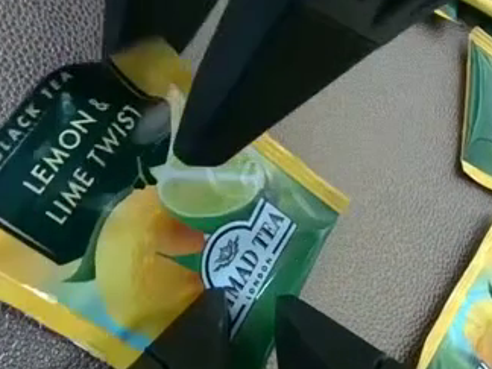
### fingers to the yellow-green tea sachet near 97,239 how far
About 40 millimeters straight-line.

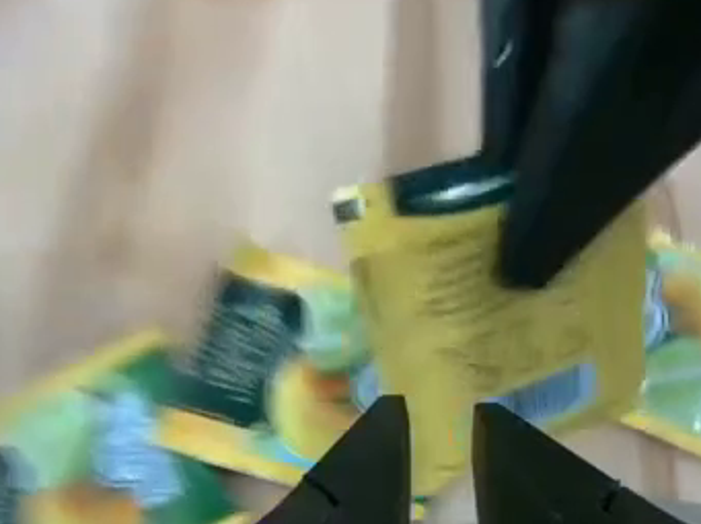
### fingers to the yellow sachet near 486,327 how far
About 38 millimeters straight-line.

